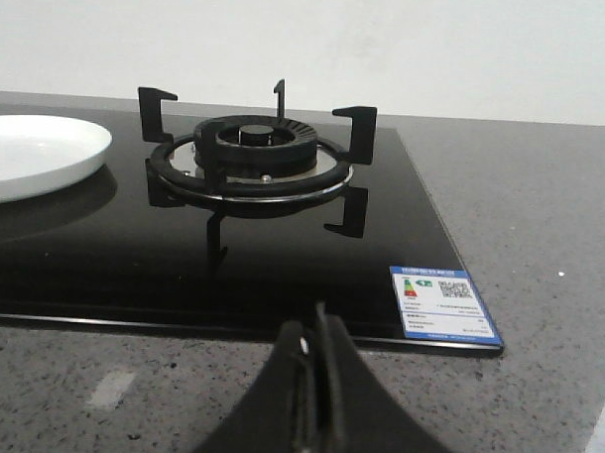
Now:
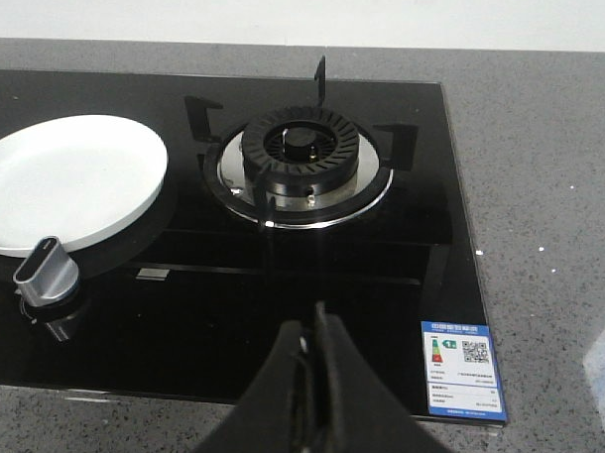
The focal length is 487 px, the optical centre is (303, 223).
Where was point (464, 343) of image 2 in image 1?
[441, 283]
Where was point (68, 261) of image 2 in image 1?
out of view
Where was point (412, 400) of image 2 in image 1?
[384, 328]
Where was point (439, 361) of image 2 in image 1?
[414, 295]
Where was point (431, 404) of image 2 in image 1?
[408, 329]
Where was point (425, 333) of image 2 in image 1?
[395, 274]
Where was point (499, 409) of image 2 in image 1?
[491, 335]
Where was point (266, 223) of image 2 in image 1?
[216, 196]
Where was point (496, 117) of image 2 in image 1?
[451, 150]
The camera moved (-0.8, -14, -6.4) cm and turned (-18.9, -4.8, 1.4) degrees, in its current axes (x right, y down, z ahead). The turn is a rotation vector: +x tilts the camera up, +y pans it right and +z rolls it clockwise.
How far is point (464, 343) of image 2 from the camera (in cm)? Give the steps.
In image 1: (441, 283)
Lens distortion: small
With the camera's turn undone = (441, 283) rotated by (18.9, 4.8, -1.4) degrees = (489, 116)
Parallax in y = 116 - 343 = -227 px
Pixels from centre = 116 - 223 = -107 px
Depth = (focal length · move down - pixels from centre · move ahead) / parallax = (487 · (-14) - (-107) · (-6.4)) / (-227) = (-6818 - 684.8) / (-227) = -7502.8 / (-227) = 33.1 cm
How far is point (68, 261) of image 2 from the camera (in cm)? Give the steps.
In image 1: out of view, so can't triangulate
Depth by eye ≈ 36.1 cm
